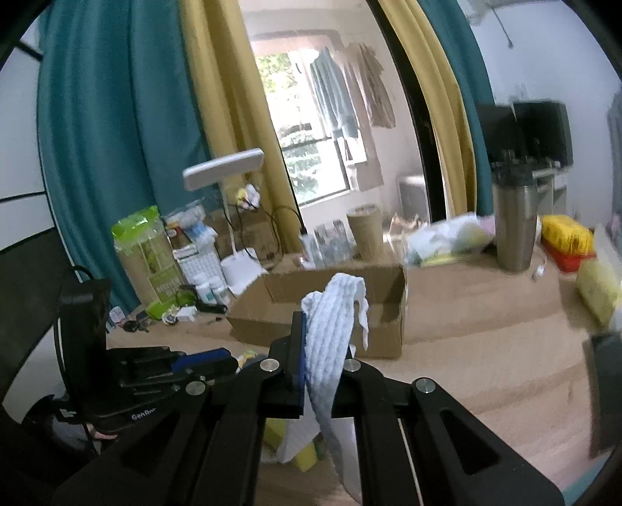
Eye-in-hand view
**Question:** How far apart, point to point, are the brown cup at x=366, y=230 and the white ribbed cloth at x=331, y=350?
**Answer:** 42.3 cm

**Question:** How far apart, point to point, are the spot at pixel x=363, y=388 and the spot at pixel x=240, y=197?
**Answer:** 60.5 cm

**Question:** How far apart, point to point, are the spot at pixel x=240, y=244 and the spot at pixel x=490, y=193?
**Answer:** 112.5 cm

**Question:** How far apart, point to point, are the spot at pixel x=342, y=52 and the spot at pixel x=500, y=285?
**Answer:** 184.1 cm

